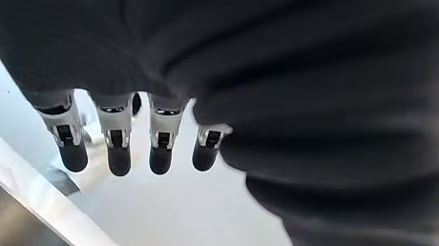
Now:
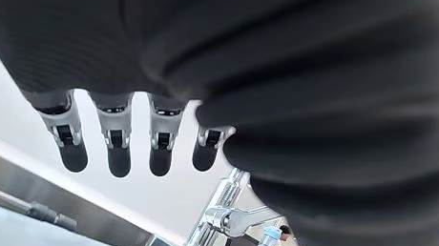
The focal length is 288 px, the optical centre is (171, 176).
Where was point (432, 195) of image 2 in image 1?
on the gripper
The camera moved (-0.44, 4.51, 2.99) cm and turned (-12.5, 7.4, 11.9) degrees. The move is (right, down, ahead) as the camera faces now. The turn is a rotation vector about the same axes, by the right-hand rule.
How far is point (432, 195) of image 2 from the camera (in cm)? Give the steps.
Same point in image 1: it moves with the camera, so can't triangulate
Depth ≈ 6.1 cm
